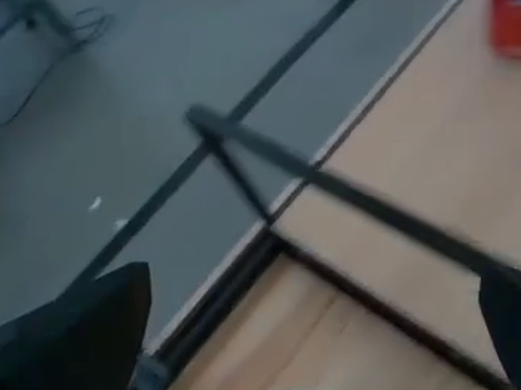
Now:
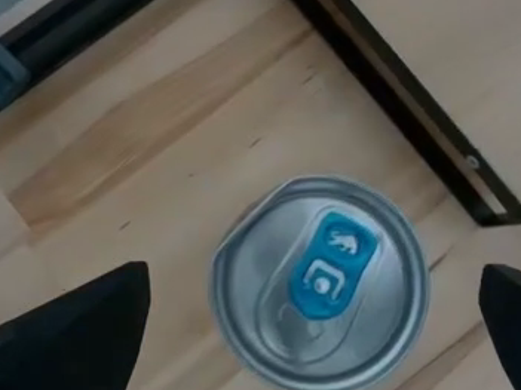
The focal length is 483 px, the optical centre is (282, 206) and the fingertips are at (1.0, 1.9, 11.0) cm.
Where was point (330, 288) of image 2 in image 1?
out of view
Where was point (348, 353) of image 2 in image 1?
out of view
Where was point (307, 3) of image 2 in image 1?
[331, 276]
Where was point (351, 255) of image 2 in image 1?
out of view
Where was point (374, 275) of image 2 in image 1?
out of view
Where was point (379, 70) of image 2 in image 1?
[390, 308]
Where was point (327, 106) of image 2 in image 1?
[361, 342]
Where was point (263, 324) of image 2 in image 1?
out of view
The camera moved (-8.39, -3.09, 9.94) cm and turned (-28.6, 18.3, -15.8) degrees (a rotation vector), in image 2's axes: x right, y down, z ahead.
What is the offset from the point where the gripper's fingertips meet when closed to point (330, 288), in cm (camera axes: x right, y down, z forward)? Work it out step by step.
Same point in image 1: out of view, so can't triangulate
Estimated depth ~ 11.2 cm
Right of the camera = (x - centre x) * depth / focal length = (330 - 282) * 11.2 / 483 = 1.1 cm
Down from the camera = (y - centre y) * depth / focal length = (288 - 206) * 11.2 / 483 = 1.9 cm
From the fingertips = (right, down, depth) - fingertips = (1.1, 1.9, 11.2) - (1.0, 1.9, 11.0) = (0.1, 0.0, 0.2) cm
Is that point where the fingertips would close? yes
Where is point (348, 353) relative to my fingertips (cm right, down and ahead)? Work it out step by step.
Same point in image 1: out of view, so can't triangulate
Estimated depth ~ 11.3 cm
Right of the camera = (x - centre x) * depth / focal length = (348 - 282) * 11.3 / 483 = 1.5 cm
Down from the camera = (y - centre y) * depth / focal length = (353 - 206) * 11.3 / 483 = 3.4 cm
From the fingertips = (right, down, depth) - fingertips = (1.5, 3.4, 11.3) - (1.0, 1.9, 11.0) = (0.5, 1.5, 0.3) cm
Is that point where the fingertips would close? maybe
